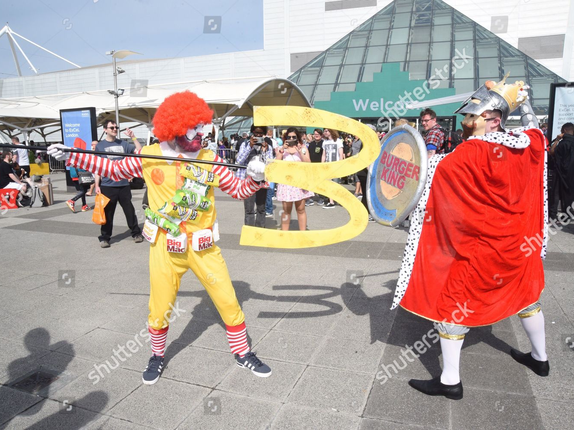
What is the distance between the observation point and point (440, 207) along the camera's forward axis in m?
2.61

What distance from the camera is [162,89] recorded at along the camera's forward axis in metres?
26.1

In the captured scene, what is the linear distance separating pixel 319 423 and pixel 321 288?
2307 mm

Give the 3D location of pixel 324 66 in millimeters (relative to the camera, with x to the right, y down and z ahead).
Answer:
(2404, -9431, 26695)

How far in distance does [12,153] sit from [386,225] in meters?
12.7

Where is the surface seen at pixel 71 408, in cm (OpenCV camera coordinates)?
(-132, 118, 254)

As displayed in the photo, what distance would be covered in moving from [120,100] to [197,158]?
2399cm

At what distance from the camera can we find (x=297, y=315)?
3915 mm

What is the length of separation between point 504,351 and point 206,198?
2505 mm

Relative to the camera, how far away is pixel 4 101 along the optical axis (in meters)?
27.3

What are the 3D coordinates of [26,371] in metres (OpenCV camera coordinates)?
(-1.85, 1.11, 2.96)

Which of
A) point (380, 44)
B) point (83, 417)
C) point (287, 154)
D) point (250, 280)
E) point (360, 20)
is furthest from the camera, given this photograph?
point (360, 20)

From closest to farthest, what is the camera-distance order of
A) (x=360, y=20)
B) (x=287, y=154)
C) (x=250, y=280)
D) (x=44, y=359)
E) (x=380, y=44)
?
(x=44, y=359) → (x=250, y=280) → (x=287, y=154) → (x=380, y=44) → (x=360, y=20)

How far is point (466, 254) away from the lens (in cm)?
253

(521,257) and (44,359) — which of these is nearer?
(521,257)

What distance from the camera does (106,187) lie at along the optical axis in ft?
21.8

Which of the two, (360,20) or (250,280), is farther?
(360,20)

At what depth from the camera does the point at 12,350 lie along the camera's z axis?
3.27 meters

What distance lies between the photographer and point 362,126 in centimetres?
279

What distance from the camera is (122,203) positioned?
267 inches

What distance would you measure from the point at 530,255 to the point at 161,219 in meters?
2.40

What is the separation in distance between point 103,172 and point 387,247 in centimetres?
459

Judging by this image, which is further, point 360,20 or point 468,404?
point 360,20
